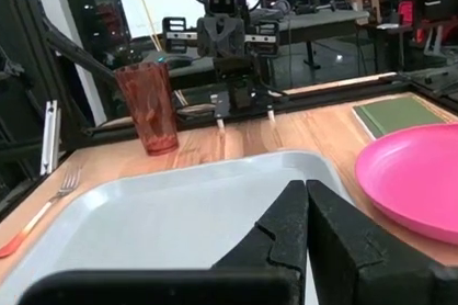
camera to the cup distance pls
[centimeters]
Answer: I'd estimate 59.0 centimetres.
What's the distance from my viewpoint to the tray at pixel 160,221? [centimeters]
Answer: The tray at pixel 160,221 sits about 43.5 centimetres away.
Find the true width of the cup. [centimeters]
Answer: It's about 7.0 centimetres across.
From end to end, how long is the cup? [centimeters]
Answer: Roughly 16.1 centimetres at its longest.
